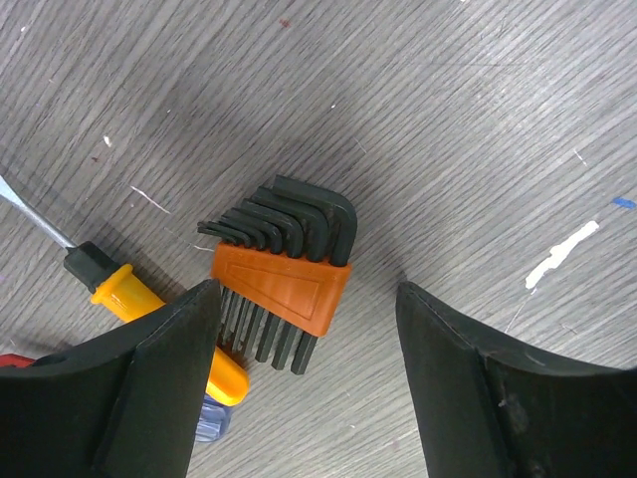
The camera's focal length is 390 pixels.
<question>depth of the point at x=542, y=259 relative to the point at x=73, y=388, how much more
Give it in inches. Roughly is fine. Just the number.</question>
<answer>3</answer>
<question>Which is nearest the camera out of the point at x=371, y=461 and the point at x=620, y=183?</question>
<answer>point at x=620, y=183</answer>
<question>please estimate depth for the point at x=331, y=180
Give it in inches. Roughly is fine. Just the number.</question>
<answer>5</answer>
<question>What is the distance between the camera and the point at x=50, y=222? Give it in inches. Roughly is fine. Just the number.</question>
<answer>6</answer>
